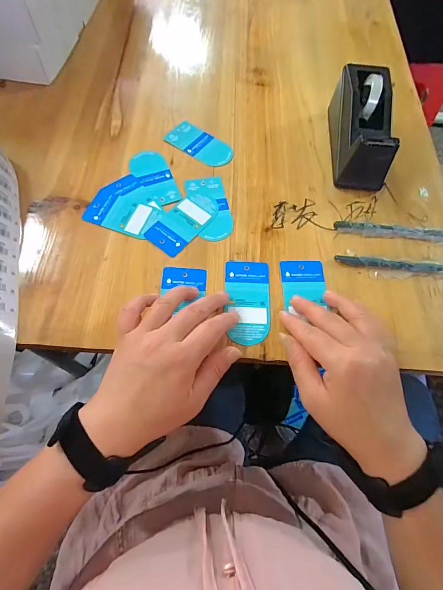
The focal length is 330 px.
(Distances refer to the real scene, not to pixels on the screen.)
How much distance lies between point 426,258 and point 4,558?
479 mm

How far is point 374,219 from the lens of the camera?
400mm

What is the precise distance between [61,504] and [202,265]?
25.0 centimetres

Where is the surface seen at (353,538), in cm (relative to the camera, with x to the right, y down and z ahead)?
(15.5, 28.5, 38.8)

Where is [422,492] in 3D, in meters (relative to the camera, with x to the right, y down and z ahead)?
(0.157, 0.154, 0.258)

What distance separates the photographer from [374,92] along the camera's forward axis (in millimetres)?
390

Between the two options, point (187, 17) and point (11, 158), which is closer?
point (11, 158)

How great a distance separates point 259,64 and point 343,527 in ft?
2.183

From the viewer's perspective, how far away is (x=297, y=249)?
0.376 meters

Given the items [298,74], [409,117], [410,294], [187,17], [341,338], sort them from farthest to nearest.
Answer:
1. [187,17]
2. [298,74]
3. [409,117]
4. [410,294]
5. [341,338]

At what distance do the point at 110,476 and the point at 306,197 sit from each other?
1.182 feet

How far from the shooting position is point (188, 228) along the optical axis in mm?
382

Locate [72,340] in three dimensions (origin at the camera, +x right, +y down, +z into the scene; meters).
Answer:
(-0.143, 0.044, 0.319)

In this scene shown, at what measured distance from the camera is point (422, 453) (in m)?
0.268

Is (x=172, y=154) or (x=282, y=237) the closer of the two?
(x=282, y=237)

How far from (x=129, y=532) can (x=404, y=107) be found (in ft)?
2.077

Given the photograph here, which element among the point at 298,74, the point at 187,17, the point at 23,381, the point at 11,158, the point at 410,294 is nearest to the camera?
the point at 410,294

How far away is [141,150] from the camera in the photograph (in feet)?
1.438

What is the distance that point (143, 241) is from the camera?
0.374 metres

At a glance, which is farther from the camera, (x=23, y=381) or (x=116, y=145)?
(x=23, y=381)

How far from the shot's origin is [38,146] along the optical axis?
43.4 cm

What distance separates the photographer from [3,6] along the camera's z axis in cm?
41.2

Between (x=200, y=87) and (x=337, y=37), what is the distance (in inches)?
11.07
